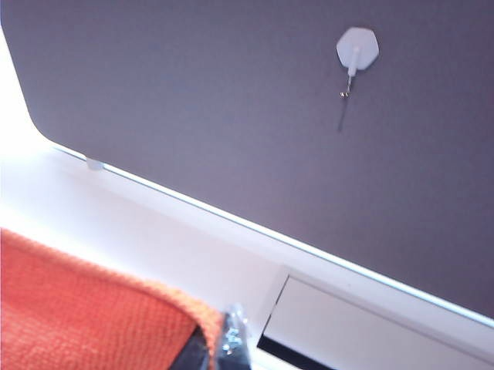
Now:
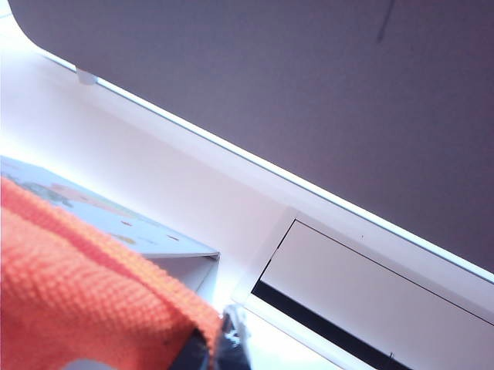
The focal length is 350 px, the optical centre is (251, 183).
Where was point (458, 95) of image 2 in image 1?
[405, 167]
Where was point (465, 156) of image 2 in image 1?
[420, 212]
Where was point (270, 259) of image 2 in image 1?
[270, 314]
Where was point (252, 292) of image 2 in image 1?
[258, 346]
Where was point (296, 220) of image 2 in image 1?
[289, 277]
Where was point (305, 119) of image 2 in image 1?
[288, 190]
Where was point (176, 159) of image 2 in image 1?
[179, 231]
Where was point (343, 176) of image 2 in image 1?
[326, 234]
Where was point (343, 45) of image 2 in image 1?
[312, 134]
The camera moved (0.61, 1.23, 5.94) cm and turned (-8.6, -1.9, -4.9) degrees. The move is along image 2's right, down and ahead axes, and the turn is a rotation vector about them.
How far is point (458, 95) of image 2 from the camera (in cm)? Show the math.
Same point in image 1: (405, 167)
Lens distortion: small
Without the rotation = (405, 167) rotated by (8.6, 1.9, 4.9) degrees = (425, 127)
Parallax in x = 425 - 458 = -33 px
Pixels from centre = 425 - 251 = 174 px
Depth = (focal length * move right - pixels from centre * move ahead) / parallax = (350 * 0.61 - 174 * 5.94) / (-33) = (213.5 - 1033.56) / (-33) = -820.06 / (-33) = 24.9 cm
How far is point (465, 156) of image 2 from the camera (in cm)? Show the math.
Same point in image 1: (420, 212)
Lens distortion: small
Without the rotation = (420, 212) rotated by (8.6, 1.9, 4.9) degrees = (433, 174)
Parallax in x = 433 - 465 = -32 px
Pixels from centre = 433 - 251 = 182 px
Depth = (focal length * move right - pixels from centre * move ahead) / parallax = (350 * 0.61 - 182 * 5.94) / (-32) = (213.5 - 1081.08) / (-32) = -867.58 / (-32) = 27.1 cm
